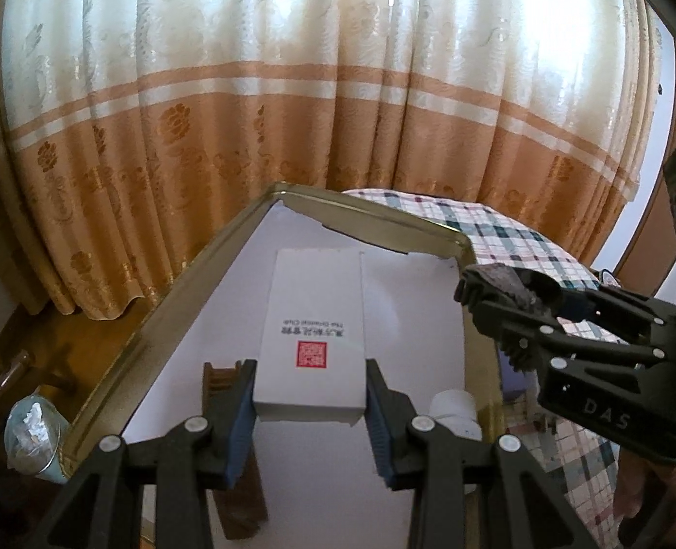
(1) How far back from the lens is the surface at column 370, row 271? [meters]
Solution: 0.269 meters
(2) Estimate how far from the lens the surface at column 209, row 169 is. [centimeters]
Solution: 61.2 centimeters
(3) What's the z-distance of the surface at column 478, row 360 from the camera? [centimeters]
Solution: 18.2 centimeters
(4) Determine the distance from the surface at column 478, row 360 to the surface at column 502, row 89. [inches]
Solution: 20.6 inches
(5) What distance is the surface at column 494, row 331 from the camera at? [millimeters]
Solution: 141 millimeters
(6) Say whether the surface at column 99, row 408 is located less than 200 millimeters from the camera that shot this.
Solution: yes
